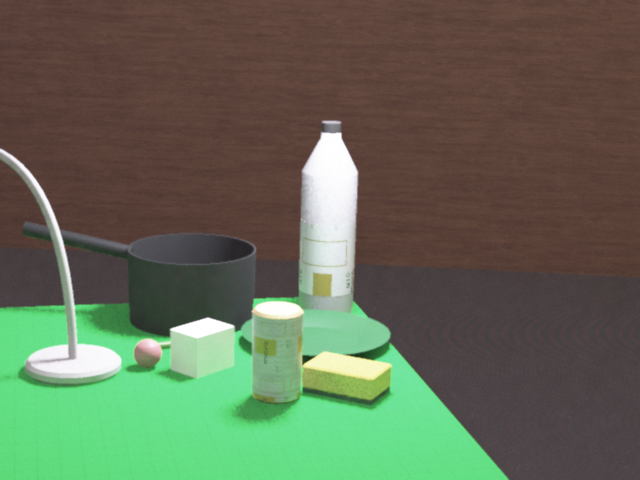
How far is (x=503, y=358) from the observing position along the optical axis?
4085mm

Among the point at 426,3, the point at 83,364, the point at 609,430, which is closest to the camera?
the point at 83,364

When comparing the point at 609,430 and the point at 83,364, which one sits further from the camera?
the point at 609,430

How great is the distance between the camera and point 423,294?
477.9 cm

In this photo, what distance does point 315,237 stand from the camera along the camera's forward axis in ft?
6.570

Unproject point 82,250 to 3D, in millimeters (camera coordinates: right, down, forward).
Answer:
(-978, 43, 5257)

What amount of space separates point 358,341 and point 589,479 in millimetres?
1484

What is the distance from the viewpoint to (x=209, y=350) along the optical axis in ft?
5.781

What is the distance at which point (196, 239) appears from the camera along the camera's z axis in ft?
6.843

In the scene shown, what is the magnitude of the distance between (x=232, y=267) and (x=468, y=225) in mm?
3279

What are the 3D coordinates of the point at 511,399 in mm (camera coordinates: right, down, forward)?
(559, 465, 3726)

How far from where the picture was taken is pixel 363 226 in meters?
5.150

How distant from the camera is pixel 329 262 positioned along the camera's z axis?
2007 millimetres

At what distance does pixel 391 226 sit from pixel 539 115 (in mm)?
731

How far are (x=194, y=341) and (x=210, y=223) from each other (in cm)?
346.6

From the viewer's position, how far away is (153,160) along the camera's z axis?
5147mm

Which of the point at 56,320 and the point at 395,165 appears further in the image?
the point at 395,165
